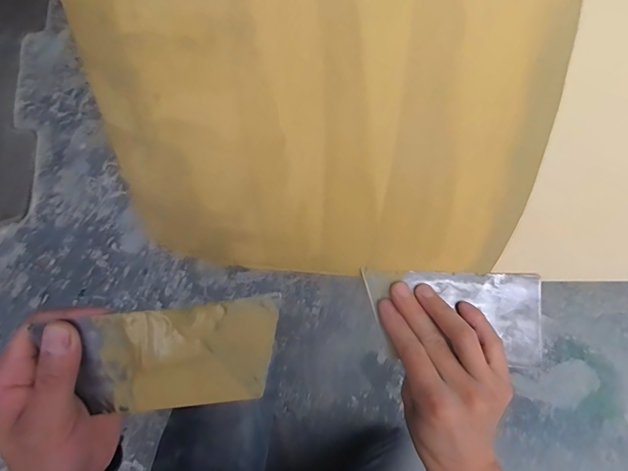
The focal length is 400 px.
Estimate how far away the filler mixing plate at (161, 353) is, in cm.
23.3
